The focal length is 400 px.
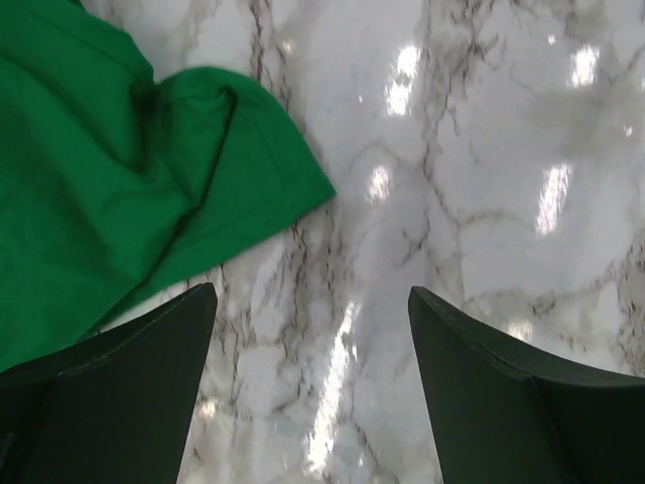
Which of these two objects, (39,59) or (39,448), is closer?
(39,448)

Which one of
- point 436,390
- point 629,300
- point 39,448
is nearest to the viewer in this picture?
point 39,448

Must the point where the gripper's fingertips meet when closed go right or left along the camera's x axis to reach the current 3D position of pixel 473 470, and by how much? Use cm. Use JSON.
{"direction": "right", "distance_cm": 3.9}

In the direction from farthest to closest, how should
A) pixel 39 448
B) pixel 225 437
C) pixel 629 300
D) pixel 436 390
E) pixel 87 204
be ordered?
pixel 225 437 → pixel 87 204 → pixel 629 300 → pixel 436 390 → pixel 39 448

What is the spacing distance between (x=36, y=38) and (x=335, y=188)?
179 millimetres

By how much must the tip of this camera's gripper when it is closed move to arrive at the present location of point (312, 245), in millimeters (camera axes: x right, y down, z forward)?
(-1, -20, 76)

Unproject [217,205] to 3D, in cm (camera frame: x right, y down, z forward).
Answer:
(-6.5, -2.5, 23.6)

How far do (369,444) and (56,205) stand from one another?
22.4 cm

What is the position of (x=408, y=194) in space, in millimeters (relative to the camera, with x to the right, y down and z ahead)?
(45, -29, 214)

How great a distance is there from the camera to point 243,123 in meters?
0.231

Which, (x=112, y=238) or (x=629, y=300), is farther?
(x=112, y=238)

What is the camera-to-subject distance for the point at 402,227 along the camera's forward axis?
0.704ft

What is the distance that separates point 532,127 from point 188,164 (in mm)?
189

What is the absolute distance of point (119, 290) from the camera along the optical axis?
0.236 metres

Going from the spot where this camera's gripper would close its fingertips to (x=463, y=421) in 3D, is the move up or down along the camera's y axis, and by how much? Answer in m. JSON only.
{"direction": "down", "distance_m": 0.022}

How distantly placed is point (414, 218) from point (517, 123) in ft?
0.233

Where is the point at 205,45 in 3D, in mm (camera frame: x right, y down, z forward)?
(-74, -124, 241)

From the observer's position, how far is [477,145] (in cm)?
20.6

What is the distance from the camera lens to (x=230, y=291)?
0.236m

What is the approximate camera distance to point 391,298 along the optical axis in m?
0.216

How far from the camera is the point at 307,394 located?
225mm

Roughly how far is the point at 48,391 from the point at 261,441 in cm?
19.3

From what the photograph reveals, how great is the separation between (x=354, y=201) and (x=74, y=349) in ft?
0.522

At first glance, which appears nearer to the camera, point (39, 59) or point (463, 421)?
point (463, 421)

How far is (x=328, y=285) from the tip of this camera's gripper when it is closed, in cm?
7.5

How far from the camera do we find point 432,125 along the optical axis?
0.211 m

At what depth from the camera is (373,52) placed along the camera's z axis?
0.219 m
